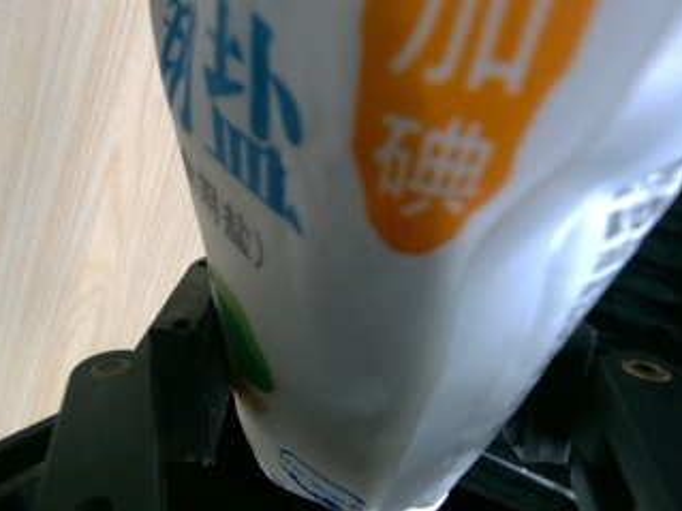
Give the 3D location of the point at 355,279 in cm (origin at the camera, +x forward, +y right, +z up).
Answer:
(5.4, 0.2, -0.3)

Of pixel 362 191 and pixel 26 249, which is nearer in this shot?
pixel 362 191

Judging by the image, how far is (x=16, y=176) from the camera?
16.8cm

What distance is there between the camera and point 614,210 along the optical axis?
51mm

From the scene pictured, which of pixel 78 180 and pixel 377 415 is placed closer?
pixel 377 415

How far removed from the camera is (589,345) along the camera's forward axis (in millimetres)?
77

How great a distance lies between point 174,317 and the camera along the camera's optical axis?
0.08 meters

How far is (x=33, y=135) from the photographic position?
16.9 centimetres

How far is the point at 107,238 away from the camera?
23.6cm

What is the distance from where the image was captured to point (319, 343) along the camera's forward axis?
2.49 inches

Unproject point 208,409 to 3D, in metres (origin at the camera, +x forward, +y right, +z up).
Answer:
(0.078, -0.023, -0.026)

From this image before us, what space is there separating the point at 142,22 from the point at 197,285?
171 millimetres

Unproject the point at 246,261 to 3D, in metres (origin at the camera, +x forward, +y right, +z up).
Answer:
(0.062, -0.013, -0.001)

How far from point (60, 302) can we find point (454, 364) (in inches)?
8.63

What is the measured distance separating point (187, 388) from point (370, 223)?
0.146ft

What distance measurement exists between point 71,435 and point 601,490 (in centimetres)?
7.4

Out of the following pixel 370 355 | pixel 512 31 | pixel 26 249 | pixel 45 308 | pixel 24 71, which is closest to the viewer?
pixel 512 31

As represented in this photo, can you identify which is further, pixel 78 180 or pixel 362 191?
pixel 78 180

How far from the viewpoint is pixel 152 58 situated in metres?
0.22

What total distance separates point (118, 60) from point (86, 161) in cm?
4.7

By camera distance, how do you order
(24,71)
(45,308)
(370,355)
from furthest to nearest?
1. (45,308)
2. (24,71)
3. (370,355)

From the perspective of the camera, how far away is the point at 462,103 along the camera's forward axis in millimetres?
41
